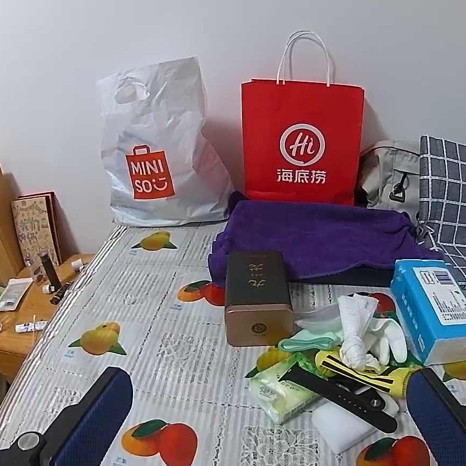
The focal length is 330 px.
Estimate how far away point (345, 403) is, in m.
0.31
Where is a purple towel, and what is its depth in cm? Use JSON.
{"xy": [319, 237], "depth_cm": 60.8}
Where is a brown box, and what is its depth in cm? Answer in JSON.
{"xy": [257, 298], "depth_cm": 38.8}
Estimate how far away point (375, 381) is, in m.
0.29
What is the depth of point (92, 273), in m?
0.52
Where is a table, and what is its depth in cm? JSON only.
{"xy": [169, 440], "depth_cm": 30.1}
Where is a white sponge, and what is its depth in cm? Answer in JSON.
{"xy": [343, 424], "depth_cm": 29.5}
